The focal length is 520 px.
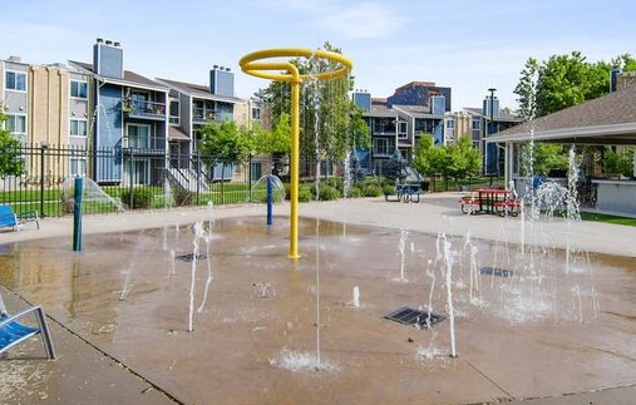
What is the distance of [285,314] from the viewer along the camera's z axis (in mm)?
6302

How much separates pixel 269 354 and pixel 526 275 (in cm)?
549

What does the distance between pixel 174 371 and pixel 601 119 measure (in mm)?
20803

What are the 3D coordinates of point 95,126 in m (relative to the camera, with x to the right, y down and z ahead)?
(-16.64, -5.74, 38.85)

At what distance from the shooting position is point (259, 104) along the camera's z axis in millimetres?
54977

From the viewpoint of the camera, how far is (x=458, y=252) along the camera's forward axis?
1096 centimetres

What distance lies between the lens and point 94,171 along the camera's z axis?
1471 inches

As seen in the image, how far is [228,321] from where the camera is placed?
5982 mm

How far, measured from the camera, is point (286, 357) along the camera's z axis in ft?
16.0

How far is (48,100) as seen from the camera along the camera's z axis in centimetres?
3590

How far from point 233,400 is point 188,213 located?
48.9 ft

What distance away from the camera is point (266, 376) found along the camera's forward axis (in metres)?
4.46

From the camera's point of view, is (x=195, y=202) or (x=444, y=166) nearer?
(x=195, y=202)

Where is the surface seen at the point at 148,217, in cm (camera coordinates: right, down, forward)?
(-546, 48, 1686)

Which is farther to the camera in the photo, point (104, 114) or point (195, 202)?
point (104, 114)

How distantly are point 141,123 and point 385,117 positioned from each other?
98.3ft

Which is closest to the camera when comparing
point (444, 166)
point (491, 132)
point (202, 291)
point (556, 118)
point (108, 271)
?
point (202, 291)

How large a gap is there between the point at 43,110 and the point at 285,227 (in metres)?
28.6

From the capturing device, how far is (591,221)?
56.2 feet

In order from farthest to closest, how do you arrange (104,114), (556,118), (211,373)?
1. (104,114)
2. (556,118)
3. (211,373)

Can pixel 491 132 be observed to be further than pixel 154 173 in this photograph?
Yes

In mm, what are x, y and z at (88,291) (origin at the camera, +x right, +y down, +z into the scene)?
(-3205, 1239, 7336)

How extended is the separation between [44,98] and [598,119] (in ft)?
111
